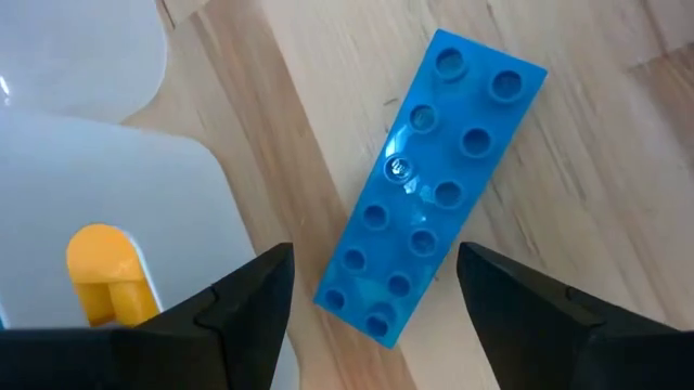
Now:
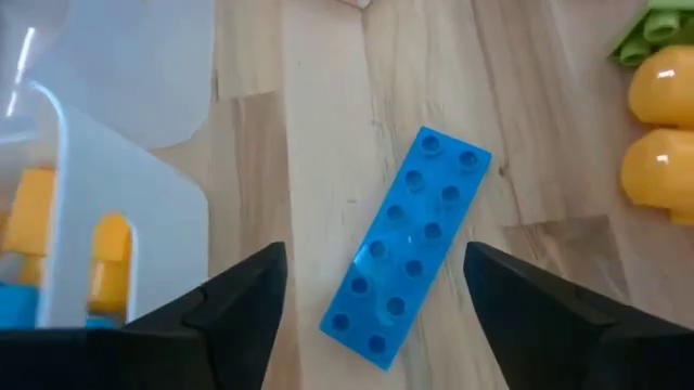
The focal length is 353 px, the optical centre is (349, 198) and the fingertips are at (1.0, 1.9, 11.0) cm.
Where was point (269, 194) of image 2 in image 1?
[280, 126]
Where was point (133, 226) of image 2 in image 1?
[128, 234]
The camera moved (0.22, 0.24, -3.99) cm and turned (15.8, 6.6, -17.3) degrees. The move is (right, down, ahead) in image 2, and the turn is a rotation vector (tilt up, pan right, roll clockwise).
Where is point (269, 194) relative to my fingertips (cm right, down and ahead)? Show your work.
Match in image 1: (280, 126)
Lens distortion: small
Corrected for the turn = (280, 126) rotated by (-15.8, -6.6, 17.3) degrees = (250, 199)
Shift in x = 250 - 269 = -19 px
Pixels from centre = 250 - 349 = -99 px
Depth = (focal length · move right - pixels from centre · move ahead) / shift = (353 · 0.22 - (-99) · (-3.99)) / (-19) = (77.66 - 395.01) / (-19) = -317.35 / (-19) = 16.7 cm
Right of the camera = (x - centre x) · depth / focal length = (269 - 349) · 16.7 / 353 = -3.8 cm
Down from the camera = (y - centre y) · depth / focal length = (194 - 198) · 16.7 / 353 = -0.2 cm
From the fingertips = (right, down, depth) - fingertips = (-3.8, -0.2, 16.7) - (1.0, 1.9, 11.0) = (-4.8, -2.1, 5.7) cm
Between the fingers? no
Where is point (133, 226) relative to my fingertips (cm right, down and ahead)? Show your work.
Match in image 1: (128, 234)
Lens distortion: small
Corrected for the turn = (128, 234) rotated by (-15.8, -6.6, 17.3) degrees = (39, 258)
Shift in x = 39 - 133 = -94 px
Pixels from centre = 39 - 349 = -310 px
Depth = (focal length · move right - pixels from centre · move ahead) / shift = (353 · 0.22 - (-310) · (-3.99)) / (-94) = (77.66 - 1236.9) / (-94) = -1159.24 / (-94) = 12.3 cm
Right of the camera = (x - centre x) · depth / focal length = (133 - 349) · 12.3 / 353 = -7.5 cm
Down from the camera = (y - centre y) · depth / focal length = (226 - 198) · 12.3 / 353 = 1.0 cm
From the fingertips = (right, down, depth) - fingertips = (-7.5, 1.0, 12.3) - (1.0, 1.9, 11.0) = (-8.5, -0.9, 1.3) cm
Between the fingers? no
